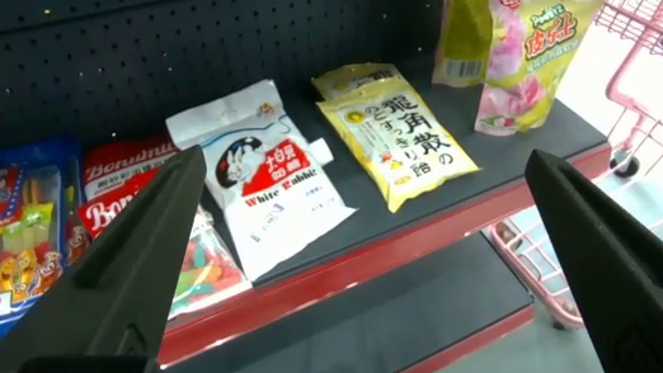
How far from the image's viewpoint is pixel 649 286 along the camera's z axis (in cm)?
7.7

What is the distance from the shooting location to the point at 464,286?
0.85 m

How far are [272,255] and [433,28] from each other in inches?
18.19

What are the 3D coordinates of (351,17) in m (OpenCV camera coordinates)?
(0.028, -0.242, 0.588)

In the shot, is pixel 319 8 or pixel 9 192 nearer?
pixel 9 192

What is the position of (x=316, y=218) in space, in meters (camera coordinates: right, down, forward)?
(-0.016, 0.036, 0.453)

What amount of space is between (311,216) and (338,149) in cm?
11.9

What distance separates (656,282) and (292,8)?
0.54 m

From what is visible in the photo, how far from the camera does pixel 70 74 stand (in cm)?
47.7

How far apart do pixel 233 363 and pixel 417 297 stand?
1.215 ft

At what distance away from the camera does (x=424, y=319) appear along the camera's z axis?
0.80m

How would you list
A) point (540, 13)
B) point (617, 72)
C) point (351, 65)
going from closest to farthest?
point (540, 13)
point (351, 65)
point (617, 72)

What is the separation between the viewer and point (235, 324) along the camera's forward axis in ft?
1.40

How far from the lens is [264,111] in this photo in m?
0.52

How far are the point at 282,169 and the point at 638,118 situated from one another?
100.1cm

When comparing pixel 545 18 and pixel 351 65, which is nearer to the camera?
pixel 545 18

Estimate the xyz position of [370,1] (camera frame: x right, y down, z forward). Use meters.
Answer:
(0.054, -0.262, 0.582)

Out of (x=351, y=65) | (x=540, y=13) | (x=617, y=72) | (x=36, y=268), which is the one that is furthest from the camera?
(x=617, y=72)

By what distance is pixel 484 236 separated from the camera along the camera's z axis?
3.019ft

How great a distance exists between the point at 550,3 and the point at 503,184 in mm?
220

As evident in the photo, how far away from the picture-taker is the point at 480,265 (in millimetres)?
875

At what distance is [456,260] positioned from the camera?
0.88m

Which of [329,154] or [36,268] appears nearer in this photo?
[36,268]
